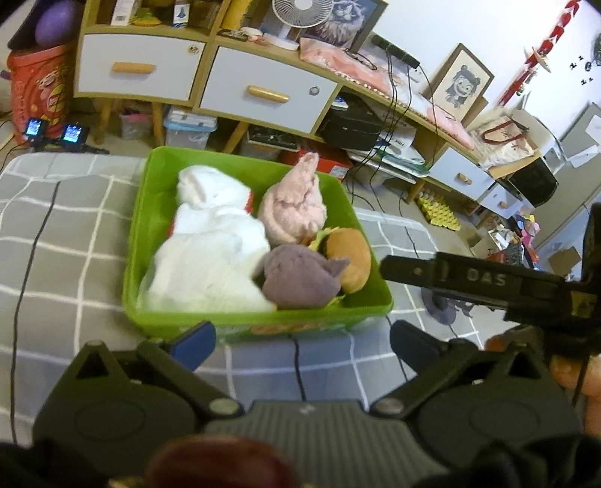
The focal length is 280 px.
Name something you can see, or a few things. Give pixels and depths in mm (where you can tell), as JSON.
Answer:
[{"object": "purple plush", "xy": [299, 278], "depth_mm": 232}, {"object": "thin black cable", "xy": [296, 360]}, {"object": "burger plush", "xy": [349, 259]}, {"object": "green bin", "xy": [143, 240]}, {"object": "white plush", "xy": [210, 252], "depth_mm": 205}, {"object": "pink plush", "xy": [295, 210], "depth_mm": 315}]

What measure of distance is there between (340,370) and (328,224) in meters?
0.195

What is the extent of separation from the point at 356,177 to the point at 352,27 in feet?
2.146

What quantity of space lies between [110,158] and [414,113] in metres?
0.929

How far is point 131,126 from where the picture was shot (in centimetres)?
71.8

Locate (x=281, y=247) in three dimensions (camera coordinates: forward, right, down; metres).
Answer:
(0.255, -0.023, -0.010)

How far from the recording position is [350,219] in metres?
0.348

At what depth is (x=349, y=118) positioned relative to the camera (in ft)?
2.570

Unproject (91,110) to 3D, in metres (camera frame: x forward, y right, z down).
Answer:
(0.718, -0.823, -0.567)

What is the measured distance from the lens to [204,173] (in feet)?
0.862

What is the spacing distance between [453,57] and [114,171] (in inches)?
52.31

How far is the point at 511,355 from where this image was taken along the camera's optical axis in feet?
0.229

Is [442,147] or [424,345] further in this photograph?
[442,147]

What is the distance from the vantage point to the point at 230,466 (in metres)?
0.038

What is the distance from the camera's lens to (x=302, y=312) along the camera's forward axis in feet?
0.737

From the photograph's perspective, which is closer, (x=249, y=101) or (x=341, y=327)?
(x=341, y=327)

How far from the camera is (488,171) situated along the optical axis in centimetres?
112.4

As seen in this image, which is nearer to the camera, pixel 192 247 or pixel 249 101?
pixel 192 247
